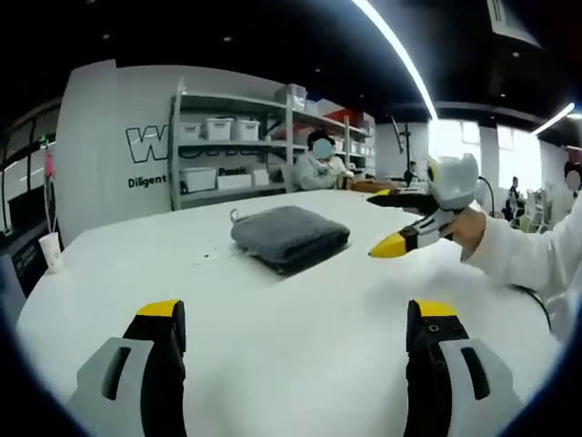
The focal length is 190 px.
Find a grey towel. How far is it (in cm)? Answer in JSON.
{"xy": [292, 238], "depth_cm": 29.0}
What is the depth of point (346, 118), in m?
3.424
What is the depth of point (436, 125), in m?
4.200
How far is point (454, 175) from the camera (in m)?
0.187
